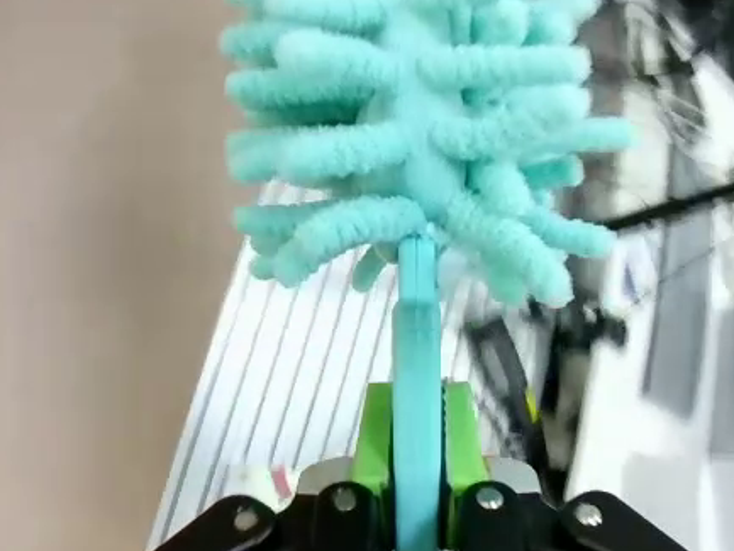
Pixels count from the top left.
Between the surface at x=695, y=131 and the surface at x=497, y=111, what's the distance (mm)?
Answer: 1190 mm
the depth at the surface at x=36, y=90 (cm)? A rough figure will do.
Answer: 47 cm
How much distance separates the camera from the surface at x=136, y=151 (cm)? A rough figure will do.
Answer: 51 cm
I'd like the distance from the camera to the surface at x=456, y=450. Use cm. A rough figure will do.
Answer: 12 cm
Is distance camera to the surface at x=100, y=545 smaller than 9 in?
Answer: No
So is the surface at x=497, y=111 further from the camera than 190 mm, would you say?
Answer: No
